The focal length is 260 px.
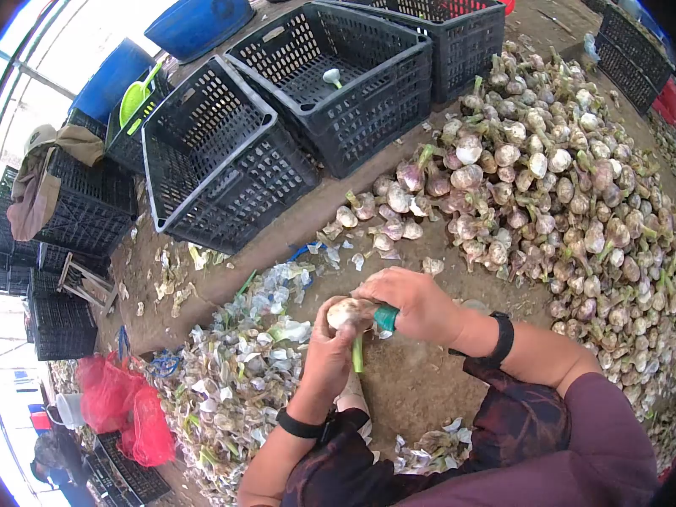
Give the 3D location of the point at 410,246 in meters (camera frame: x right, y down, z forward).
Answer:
(0.179, -0.019, 0.629)

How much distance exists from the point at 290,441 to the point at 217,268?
463 mm

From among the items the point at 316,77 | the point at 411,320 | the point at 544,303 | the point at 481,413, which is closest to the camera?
the point at 411,320

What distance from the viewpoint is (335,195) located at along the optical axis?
0.595 m

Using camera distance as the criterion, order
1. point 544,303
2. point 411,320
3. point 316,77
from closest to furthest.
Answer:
point 411,320, point 544,303, point 316,77

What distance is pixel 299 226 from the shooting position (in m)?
0.609

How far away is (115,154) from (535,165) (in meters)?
1.198

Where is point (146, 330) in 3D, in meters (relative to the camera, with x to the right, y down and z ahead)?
(-0.612, 0.244, 0.637)

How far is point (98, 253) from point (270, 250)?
83.5 centimetres

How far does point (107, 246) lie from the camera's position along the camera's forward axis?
73.9 cm

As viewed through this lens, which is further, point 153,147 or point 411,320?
point 153,147

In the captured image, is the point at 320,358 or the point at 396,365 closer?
the point at 320,358

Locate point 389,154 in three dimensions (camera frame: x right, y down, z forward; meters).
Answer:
(0.124, -0.239, 0.588)

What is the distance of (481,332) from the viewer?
0.248 meters

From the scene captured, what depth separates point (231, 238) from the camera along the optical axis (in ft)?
1.809

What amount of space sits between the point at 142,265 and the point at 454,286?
0.952 meters

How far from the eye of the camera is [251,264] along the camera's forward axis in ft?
2.043

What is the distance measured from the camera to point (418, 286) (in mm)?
259

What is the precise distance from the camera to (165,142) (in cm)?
59.0

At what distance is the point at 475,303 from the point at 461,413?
0.952ft

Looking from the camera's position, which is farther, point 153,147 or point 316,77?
point 316,77

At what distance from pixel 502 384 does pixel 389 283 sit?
195 millimetres

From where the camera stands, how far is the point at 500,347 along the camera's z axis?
239mm
